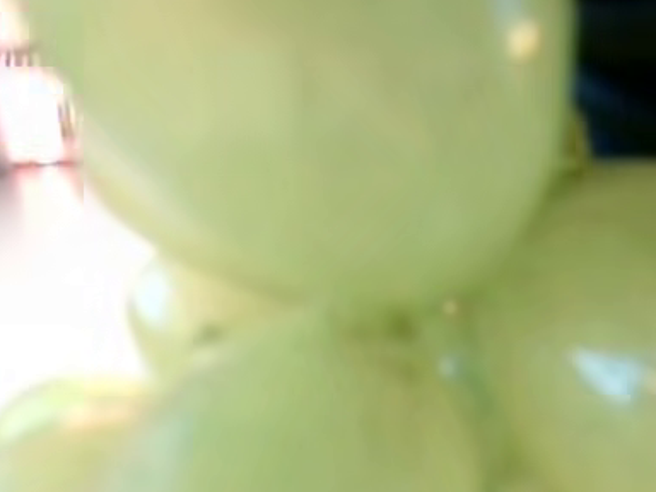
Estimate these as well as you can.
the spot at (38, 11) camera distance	3.3 in.
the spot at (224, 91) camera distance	2.7 in.
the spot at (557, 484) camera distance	3.4 in.
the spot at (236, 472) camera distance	3.3 in.
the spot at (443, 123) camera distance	2.6 in.
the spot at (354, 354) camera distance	3.4 in.
